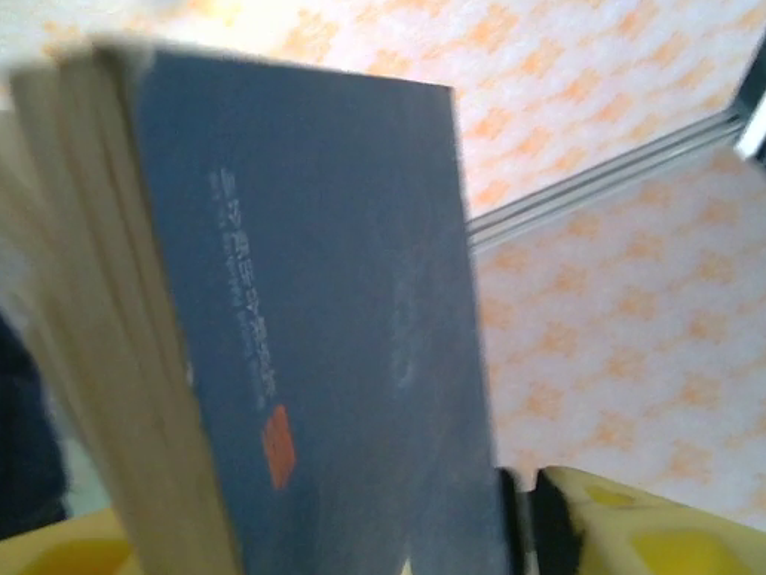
Q1. In the tool frame, where vertically is the blue book at <334, 340> compared with the gripper's line of pointing?
a) 31mm up b) 31mm down
A1. a)

Q2. Which way is the blue book at <334, 340> from the fingertips, left or right, and how far?
A2. 7mm left

